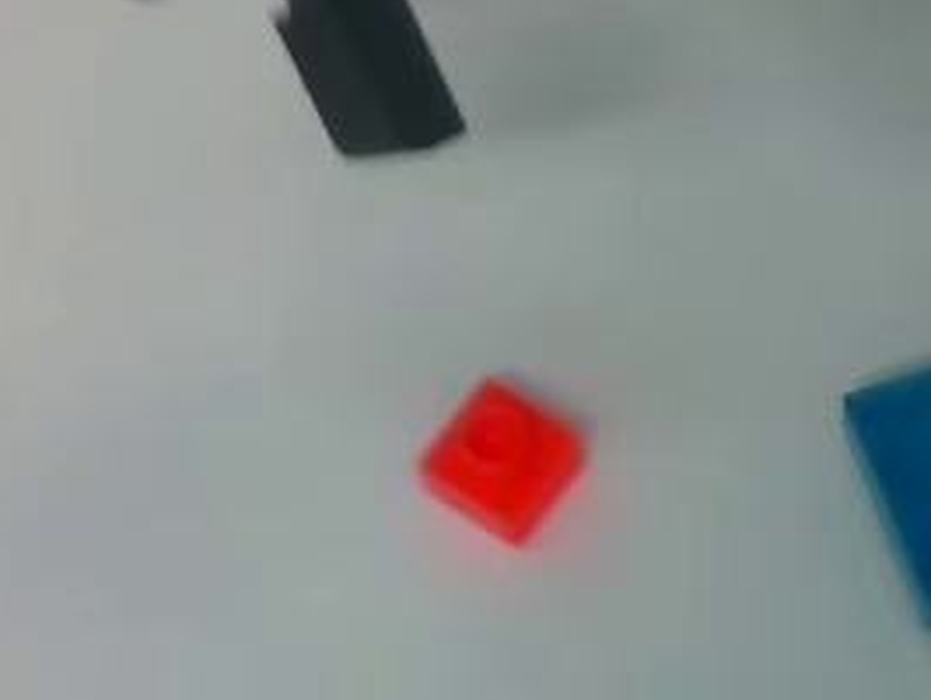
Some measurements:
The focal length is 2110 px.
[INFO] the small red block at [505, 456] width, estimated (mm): 18
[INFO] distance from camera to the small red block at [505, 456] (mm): 276
